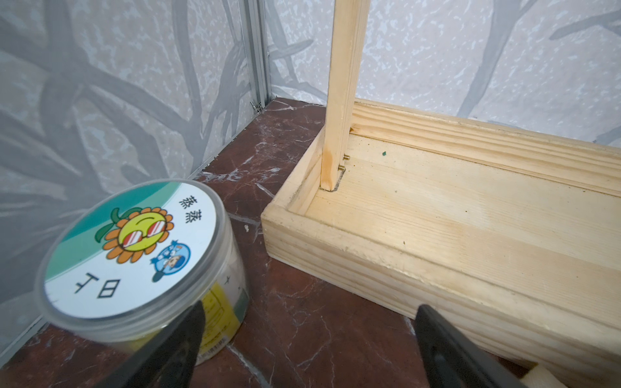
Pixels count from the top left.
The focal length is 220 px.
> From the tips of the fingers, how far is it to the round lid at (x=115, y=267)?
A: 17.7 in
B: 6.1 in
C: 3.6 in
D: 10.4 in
C
